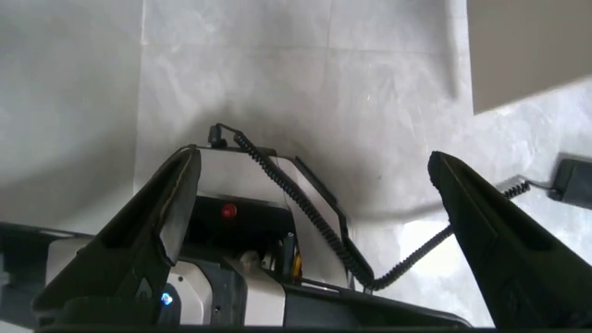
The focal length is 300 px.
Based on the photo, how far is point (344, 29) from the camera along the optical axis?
0.726 meters

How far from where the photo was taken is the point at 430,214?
0.738m

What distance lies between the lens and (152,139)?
888 mm

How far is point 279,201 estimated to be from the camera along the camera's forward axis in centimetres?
71.3

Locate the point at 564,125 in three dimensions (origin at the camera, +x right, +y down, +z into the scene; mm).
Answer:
(583, -87, 648)

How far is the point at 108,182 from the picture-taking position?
2.884 feet

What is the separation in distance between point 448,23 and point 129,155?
36.39 inches

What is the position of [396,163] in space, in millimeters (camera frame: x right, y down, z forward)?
(249, -6, 739)

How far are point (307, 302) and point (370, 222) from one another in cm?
35.3

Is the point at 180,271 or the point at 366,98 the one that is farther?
the point at 366,98

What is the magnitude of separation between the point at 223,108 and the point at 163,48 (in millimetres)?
252

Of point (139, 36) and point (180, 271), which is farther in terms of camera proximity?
point (139, 36)

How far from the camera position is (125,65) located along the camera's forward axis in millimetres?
865

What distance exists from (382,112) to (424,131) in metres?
0.107

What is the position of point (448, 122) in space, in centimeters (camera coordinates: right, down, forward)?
(35.8, -10.1, 70.3)

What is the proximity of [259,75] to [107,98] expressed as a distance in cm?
42.8

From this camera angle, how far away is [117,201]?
2.972ft

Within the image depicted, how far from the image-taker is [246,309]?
494mm

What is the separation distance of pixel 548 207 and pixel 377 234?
0.383 metres

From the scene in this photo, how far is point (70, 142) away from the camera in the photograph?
754mm
